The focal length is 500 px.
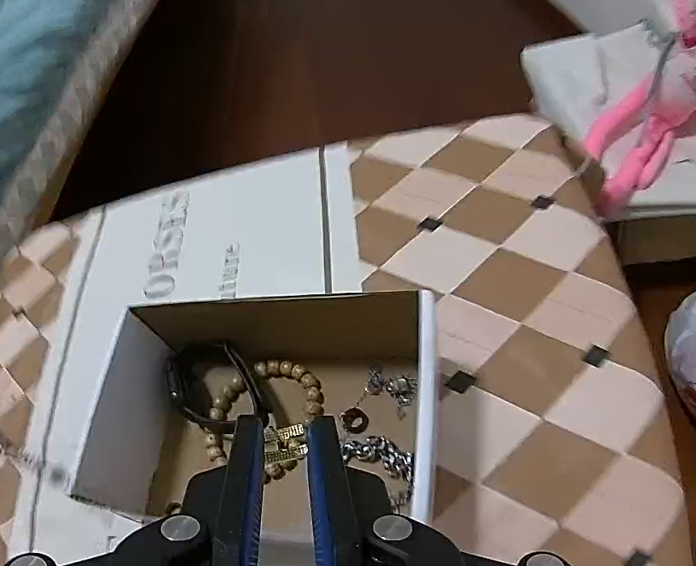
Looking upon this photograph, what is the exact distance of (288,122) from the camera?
4.082 ft

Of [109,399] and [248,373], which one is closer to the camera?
[109,399]

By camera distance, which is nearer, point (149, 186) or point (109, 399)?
point (109, 399)

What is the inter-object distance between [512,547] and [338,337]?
15.2cm

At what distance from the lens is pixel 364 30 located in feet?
4.748

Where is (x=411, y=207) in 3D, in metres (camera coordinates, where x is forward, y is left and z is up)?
(0.366, -0.048, 0.056)

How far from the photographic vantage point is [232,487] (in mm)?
88

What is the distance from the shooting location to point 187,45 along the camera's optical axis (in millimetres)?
1727

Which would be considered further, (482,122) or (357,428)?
(482,122)

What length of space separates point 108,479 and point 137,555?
214 mm

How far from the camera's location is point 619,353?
265 mm

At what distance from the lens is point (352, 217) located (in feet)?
1.225

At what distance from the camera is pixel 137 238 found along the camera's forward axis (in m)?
0.422

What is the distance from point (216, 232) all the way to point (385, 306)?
20.2cm

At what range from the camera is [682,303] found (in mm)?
650

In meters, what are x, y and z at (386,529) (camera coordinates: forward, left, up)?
(0.079, -0.008, -0.043)

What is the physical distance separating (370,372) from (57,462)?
0.239 metres
